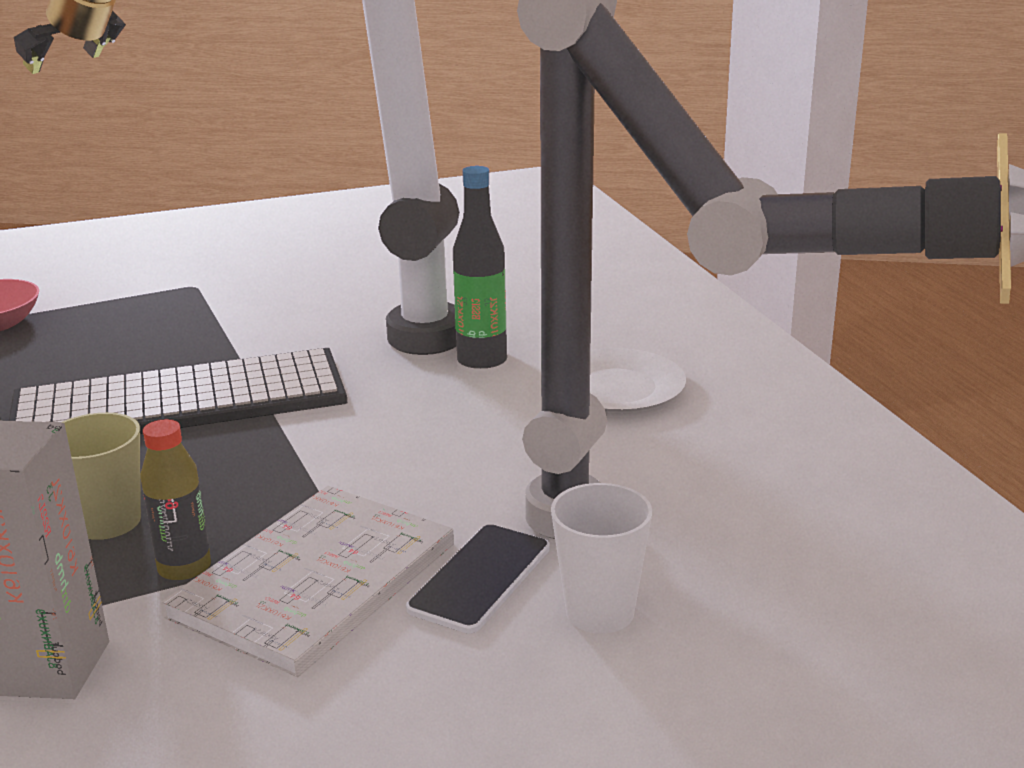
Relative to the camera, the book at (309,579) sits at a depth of 106 cm.
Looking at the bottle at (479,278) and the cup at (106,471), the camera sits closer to the cup.
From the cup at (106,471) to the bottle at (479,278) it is 48 cm.
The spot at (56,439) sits 91 cm from the camera.
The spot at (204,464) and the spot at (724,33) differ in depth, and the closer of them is the spot at (204,464).
